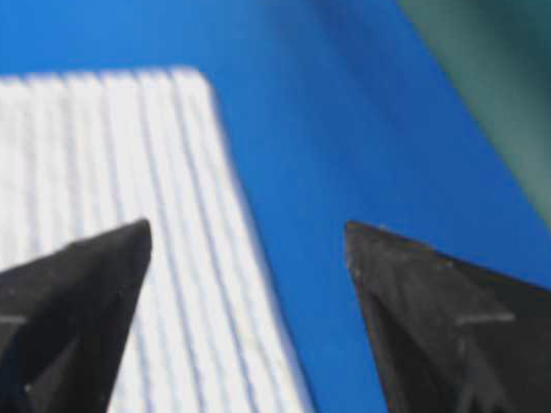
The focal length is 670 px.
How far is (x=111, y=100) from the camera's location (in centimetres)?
50.7

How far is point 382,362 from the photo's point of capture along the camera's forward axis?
129mm

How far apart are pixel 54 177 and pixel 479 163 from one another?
0.994 ft

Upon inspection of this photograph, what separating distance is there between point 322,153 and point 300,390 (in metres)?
0.192

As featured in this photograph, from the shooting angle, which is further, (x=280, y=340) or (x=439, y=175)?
(x=439, y=175)

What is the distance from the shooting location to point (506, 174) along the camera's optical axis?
0.489m

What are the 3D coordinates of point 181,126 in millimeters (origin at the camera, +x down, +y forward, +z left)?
(-59, 493, 70)

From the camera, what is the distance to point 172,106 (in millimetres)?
509

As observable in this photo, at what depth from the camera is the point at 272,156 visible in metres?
0.483

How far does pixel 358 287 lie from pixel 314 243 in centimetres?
28.4

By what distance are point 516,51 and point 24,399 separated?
523mm

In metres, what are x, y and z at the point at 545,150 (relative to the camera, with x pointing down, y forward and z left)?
(-0.041, 0.491, -0.197)

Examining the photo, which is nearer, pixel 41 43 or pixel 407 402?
pixel 407 402

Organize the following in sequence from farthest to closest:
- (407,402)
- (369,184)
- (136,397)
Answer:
(369,184) > (136,397) > (407,402)

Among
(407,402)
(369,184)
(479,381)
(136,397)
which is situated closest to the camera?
(479,381)

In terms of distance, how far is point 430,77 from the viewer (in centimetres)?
56.5

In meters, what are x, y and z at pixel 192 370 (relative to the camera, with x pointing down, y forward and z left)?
(0.089, 0.360, 0.045)

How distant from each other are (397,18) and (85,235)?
367 mm

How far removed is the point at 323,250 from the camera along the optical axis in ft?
1.398

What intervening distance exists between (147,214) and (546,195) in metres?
0.276

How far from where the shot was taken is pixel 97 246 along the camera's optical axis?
0.125 m

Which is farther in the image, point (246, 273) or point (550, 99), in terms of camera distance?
point (550, 99)

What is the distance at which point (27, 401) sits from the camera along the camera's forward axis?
88 millimetres
